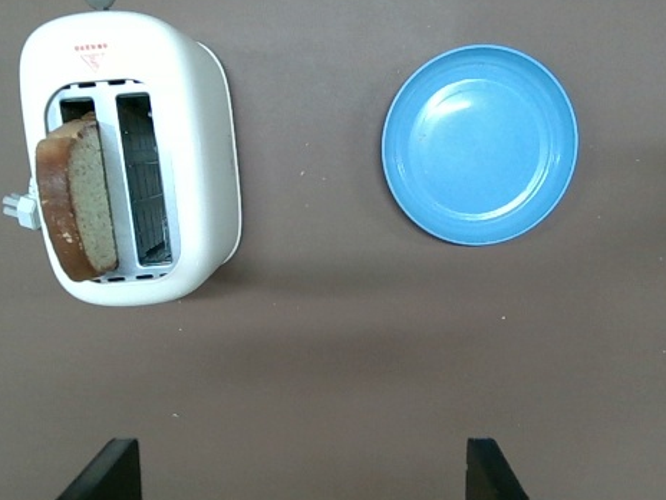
Considering the location of the blue plate seen at (x=481, y=130), what displacement along the camera's left/right, up/down and forward/back would the bread slice seen at (x=69, y=154) need to reach it? Give it in centimeters. -> 31.7 cm right, 5.8 cm up, 21.6 cm forward
Versus the toaster, is the blue plate seen at (x=481, y=130) further right or further left in the image? -> right
Compared with 14 cm, is the blue plate seen at (x=481, y=130) narrower? -> nope
